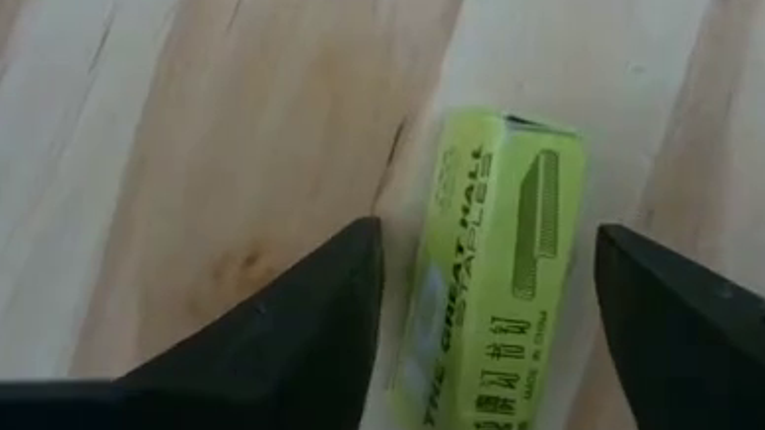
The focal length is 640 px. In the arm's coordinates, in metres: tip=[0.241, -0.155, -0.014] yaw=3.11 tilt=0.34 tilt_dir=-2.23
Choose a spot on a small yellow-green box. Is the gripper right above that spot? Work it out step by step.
Small yellow-green box: pixel (497, 300)
Where the gripper would land: (490, 250)
Gap right in the image ≈ -0.007 m
Gap up in the image ≈ 0.000 m
Image right, in the arm's axes = (cos(yaw), sin(yaw)) = (cos(3.11), sin(3.11)) = (-1.000, 0.032)
Image up, in the arm's axes = (-sin(yaw), cos(yaw)) = (-0.032, -1.000)
Move = gap right × image right + gap up × image up = -0.007 × (-1.000, 0.032) + 0.000 × (-0.032, -1.000) = (0.007, 0.000) m
Target = tip + move = (0.241, -0.155) + (0.007, 0.000) = (0.248, -0.155) m
Length of the move = √(0.007² + 0.000²) = 0.007 m
Lined up (within 0.02 m)? 0.007 < 0.02, so yes
